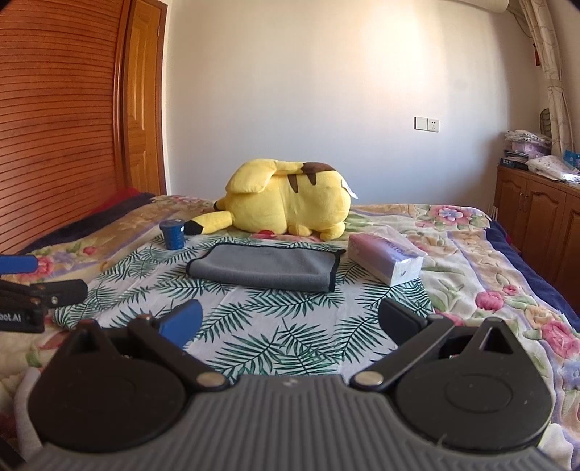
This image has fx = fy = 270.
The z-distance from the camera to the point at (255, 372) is 0.29 metres.
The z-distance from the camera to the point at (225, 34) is 1.48 metres.
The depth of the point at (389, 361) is 0.06 metres.
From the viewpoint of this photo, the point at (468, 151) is 1.44 metres away.
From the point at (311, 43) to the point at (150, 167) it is 1.43 metres.
